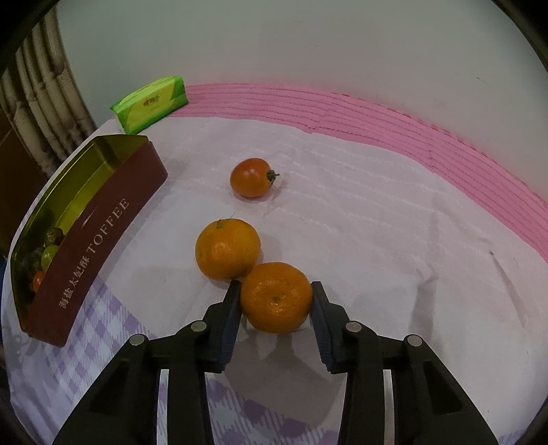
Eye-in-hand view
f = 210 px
The small orange tomato seen at <252, 178> narrower than 2 cm?
[A] No
[B] Yes
A
To be placed on the small fruit seen at <276, 292>, does the small orange tomato seen at <252, 178> have to go down or up in the frame?
[A] down
[B] up
A
Suppose the small orange tomato seen at <252, 178> doesn't move. Would the small fruit seen at <276, 292> have to travel farther from the camera or closer to the camera to reach it?
[A] farther
[B] closer
A
